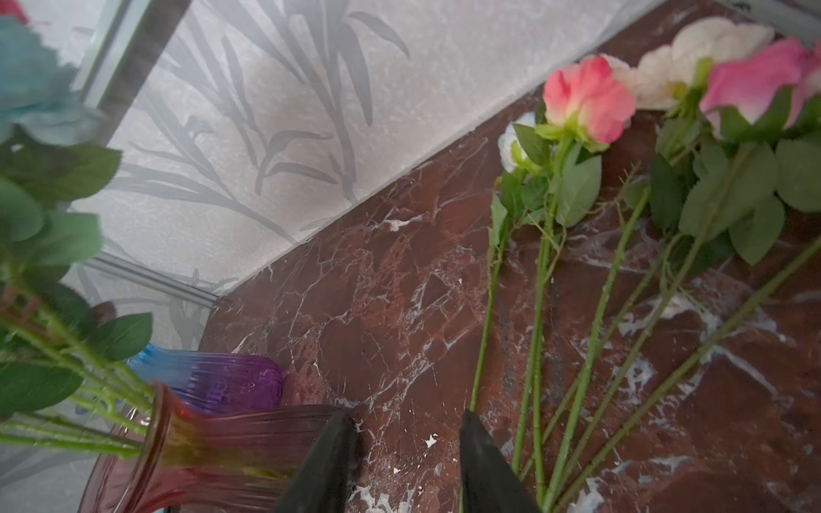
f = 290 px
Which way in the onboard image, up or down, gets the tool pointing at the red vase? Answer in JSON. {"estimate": "down"}
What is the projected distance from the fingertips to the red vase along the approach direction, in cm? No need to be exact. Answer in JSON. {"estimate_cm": 8}
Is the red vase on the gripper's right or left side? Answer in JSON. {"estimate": "left"}
